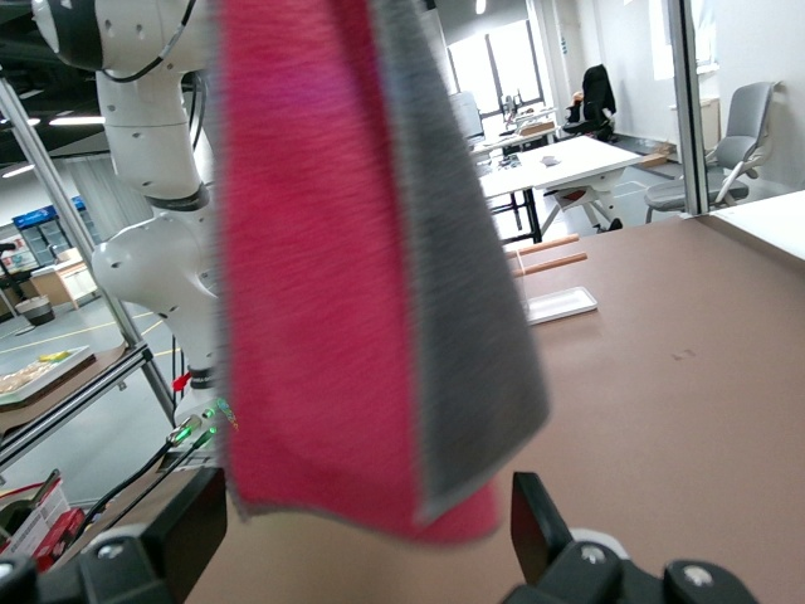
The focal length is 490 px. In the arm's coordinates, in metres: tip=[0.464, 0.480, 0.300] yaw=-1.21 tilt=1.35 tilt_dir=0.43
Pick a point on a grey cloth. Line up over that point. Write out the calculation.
Grey cloth: pixel (482, 390)
Where the gripper would land: (373, 481)
Error right in the picture ≈ 0.043 m
Error up in the picture ≈ -0.018 m, after correcting for the viewing angle (in raw pixels, the point is above the landing spot)
Picture right, in the arm's axes = (cos(yaw), sin(yaw)) = (cos(-1.21), sin(-1.21)) = (0.353, -0.936)
Picture up, in the arm's axes = (-sin(yaw), cos(yaw)) = (0.936, 0.353)
Move = error right · picture right + error up · picture up = 0.043 · (0.353, -0.936) + (-0.018) · (0.936, 0.353) = (-0.002, -0.047) m
Goal = tip + move = (0.464, 0.480) + (-0.002, -0.047) = (0.462, 0.433) m
Length of the move = √((-0.002)² + (-0.047)²) = 0.047 m
Already lined up (within 0.02 m)? 0.047 ≥ 0.02, so no
